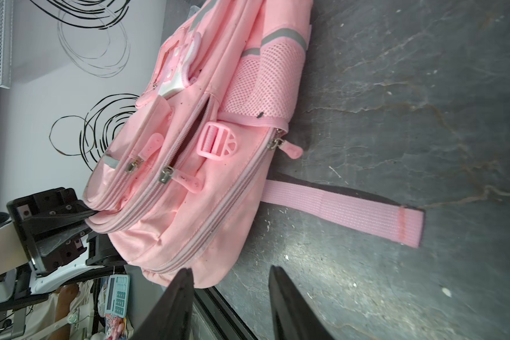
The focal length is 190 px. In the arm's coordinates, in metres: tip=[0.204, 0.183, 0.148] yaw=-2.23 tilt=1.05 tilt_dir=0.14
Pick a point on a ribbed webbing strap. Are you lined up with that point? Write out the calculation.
Ribbed webbing strap: pixel (342, 215)
Spot straight below the gripper: (344, 240)
Error right in the picture ≈ 0.002 m
Error up in the picture ≈ 0.022 m
Picture right, in the arm's axes = (cos(yaw), sin(yaw)) = (cos(-2.23), sin(-2.23)) = (-0.612, -0.790)
Picture up, in the arm's axes = (-sin(yaw), cos(yaw)) = (0.790, -0.612)
Move = error right × picture right + error up × picture up = 0.002 × (-0.612, -0.790) + 0.022 × (0.790, -0.612) = (0.016, -0.015) m
New position = tip + move = (0.204, 0.183) + (0.016, -0.015) = (0.220, 0.168) m
Length of the move = √(0.016² + (-0.015)²) = 0.022 m
Lined up (within 0.02 m)? 0.022 ≥ 0.02, so no
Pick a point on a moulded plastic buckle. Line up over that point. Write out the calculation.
Moulded plastic buckle: pixel (218, 140)
Spot straight below the gripper: (344, 240)
Error right in the picture ≈ -0.065 m
Error up in the picture ≈ 0.089 m
Picture right, in the arm's axes = (cos(yaw), sin(yaw)) = (cos(-2.23), sin(-2.23)) = (-0.612, -0.790)
Picture up, in the arm's axes = (-sin(yaw), cos(yaw)) = (0.790, -0.612)
Move = error right × picture right + error up × picture up = -0.065 × (-0.612, -0.790) + 0.089 × (0.790, -0.612) = (0.110, -0.003) m
New position = tip + move = (0.204, 0.183) + (0.110, -0.003) = (0.314, 0.180) m
Length of the move = √(0.110² + (-0.003)²) = 0.110 m
Lined up to begin with (within 0.02 m)? 0.110 ≥ 0.02, so no
